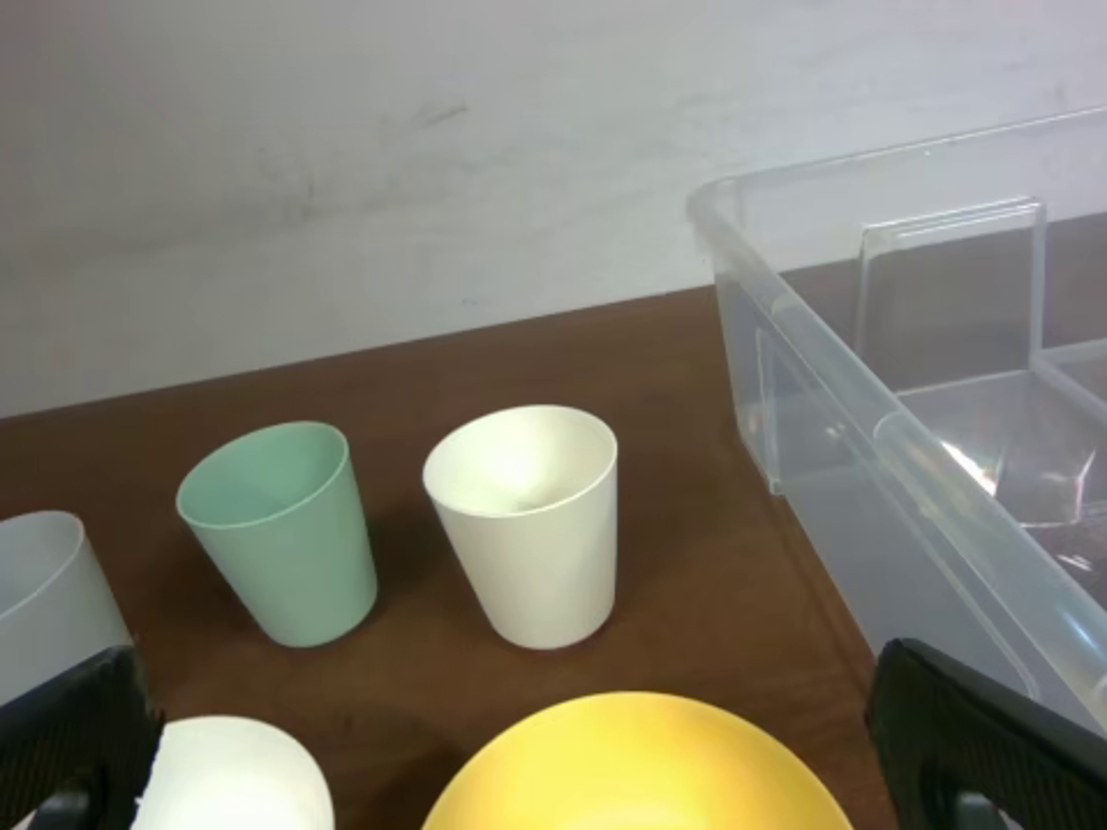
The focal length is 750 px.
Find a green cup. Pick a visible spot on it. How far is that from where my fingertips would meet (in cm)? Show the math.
Where the fingertips would meet: at (513, 683), depth ≈ 9.5 cm
Green cup: at (269, 493), depth ≈ 36.5 cm
Forward = object depth - fingertip depth = 36.5 - 9.5 = 27.0 cm
Right of the fingertips ≈ -12.2 cm
Down from the fingertips ≈ 0.3 cm
Straight-line distance = sqrt(forward^2 + right^2 + down^2) = sqrt(27.0^2 + (-12.2)^2 + 0.3^2) = 29.6 cm
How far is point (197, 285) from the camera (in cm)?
60.6
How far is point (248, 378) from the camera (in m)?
0.628
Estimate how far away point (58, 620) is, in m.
0.288
